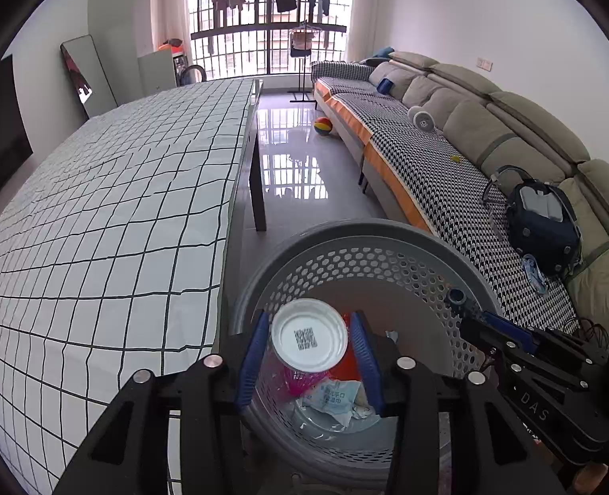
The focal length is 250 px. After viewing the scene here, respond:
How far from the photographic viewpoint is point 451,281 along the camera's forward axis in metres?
0.244

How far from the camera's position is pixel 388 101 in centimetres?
161.2

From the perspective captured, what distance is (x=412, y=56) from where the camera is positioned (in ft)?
5.342

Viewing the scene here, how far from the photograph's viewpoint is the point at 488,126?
922 mm

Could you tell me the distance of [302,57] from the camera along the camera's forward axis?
8.622 ft

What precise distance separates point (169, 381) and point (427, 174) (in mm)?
978

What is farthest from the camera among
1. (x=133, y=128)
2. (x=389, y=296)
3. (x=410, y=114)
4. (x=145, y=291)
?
(x=410, y=114)

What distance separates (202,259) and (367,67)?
9.349 ft

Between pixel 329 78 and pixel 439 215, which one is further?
pixel 329 78

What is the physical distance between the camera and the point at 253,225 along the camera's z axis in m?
1.269

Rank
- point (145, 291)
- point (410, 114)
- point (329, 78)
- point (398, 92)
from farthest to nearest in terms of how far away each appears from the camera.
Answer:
1. point (329, 78)
2. point (398, 92)
3. point (410, 114)
4. point (145, 291)

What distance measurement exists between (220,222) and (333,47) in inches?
159.16

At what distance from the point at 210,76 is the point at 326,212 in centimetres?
325.2

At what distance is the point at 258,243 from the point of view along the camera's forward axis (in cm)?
119.7

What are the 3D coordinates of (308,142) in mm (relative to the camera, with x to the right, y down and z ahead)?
(27, -903, 1963)

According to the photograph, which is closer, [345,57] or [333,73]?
[333,73]

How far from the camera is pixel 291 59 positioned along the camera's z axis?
2.919 m

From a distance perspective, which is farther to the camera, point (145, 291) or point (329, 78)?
point (329, 78)

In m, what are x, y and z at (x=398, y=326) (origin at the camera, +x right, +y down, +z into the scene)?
(0.138, 0.115, 0.325)

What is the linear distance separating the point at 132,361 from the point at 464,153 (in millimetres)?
1483

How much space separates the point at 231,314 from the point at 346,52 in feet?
12.732

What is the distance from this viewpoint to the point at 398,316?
1.053ft

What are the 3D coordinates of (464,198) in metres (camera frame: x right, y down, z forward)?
(0.592, -0.187, 0.754)
